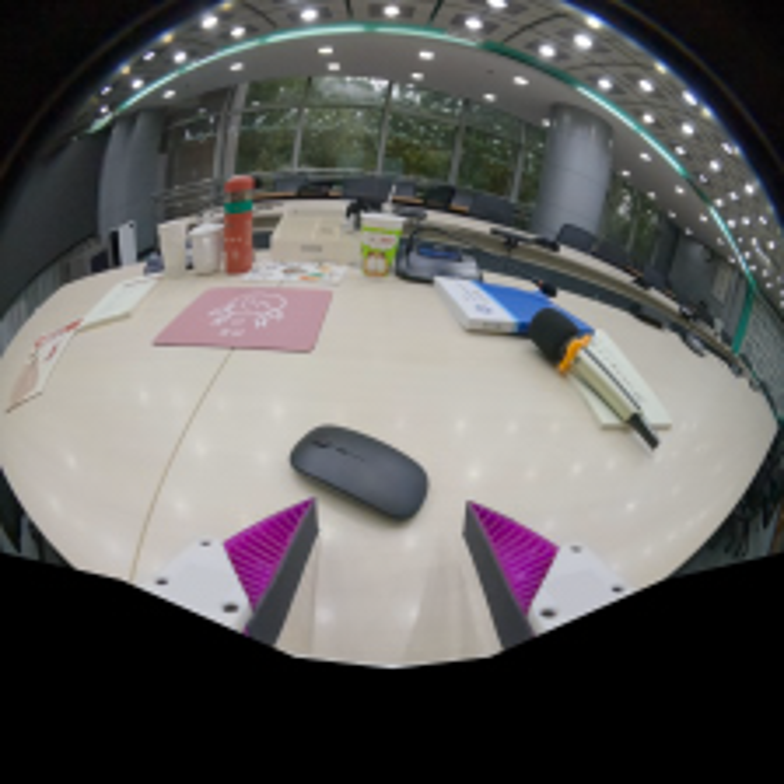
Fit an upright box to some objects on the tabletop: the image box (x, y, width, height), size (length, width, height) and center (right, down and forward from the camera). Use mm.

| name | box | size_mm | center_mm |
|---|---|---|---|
| black computer mouse | [290, 427, 137, 91] | [103, 49, 24] | [-25, 63, 231] |

